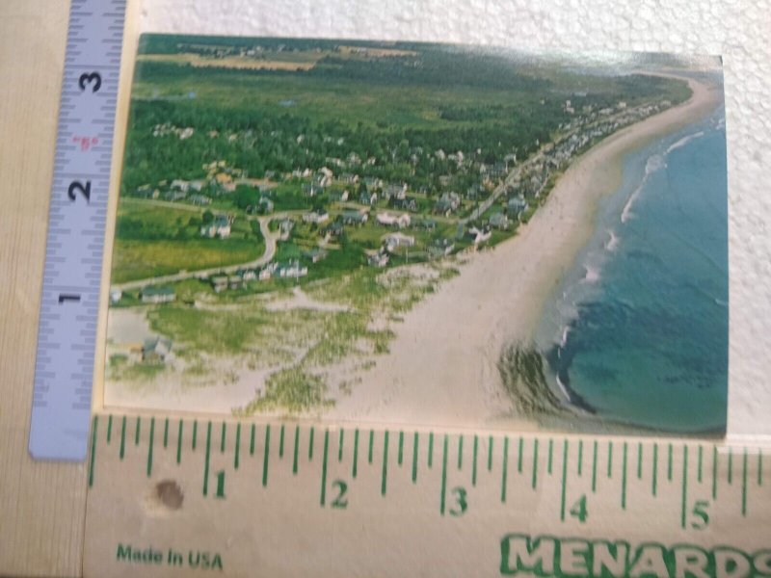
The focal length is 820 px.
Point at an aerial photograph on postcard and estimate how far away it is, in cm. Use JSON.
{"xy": [422, 237], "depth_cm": 18.2}
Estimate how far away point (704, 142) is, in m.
0.18
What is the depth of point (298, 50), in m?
0.19
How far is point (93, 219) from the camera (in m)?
0.18
